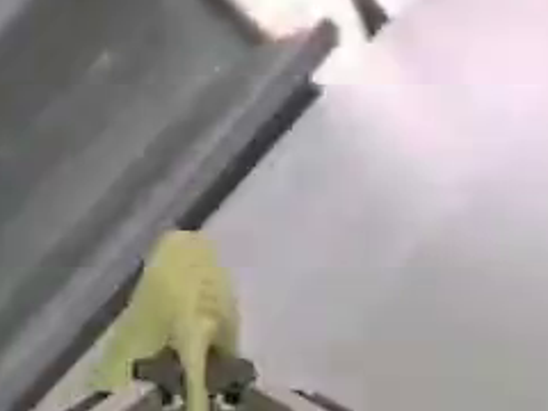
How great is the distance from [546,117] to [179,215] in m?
0.742

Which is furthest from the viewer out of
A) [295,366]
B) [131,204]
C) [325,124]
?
[131,204]

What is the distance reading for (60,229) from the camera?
4.418 ft

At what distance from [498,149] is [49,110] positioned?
3.650ft

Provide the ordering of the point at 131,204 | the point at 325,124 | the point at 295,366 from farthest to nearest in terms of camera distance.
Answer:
the point at 131,204, the point at 325,124, the point at 295,366

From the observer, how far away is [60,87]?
1.330 metres

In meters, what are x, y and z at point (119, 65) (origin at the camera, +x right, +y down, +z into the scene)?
(-0.286, -0.259, 1.361)

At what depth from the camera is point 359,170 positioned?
1.450 ft

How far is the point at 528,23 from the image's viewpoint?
0.419 metres

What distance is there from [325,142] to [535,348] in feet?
0.963

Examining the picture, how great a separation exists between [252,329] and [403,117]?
0.154 meters

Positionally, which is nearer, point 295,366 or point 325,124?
point 295,366

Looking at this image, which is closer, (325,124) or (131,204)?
(325,124)

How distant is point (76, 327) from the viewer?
1002mm

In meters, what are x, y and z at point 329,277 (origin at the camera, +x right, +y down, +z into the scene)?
(0.025, 0.035, 0.376)

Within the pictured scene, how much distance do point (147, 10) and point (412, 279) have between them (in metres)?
1.158

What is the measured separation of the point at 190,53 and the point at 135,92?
12.7 centimetres

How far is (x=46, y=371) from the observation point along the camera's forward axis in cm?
99.0

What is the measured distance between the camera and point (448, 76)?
447 millimetres

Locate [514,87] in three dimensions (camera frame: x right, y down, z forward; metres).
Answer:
(0.112, -0.056, 0.379)

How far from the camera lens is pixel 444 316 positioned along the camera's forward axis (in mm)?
288

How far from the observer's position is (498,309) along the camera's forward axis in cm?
26.9
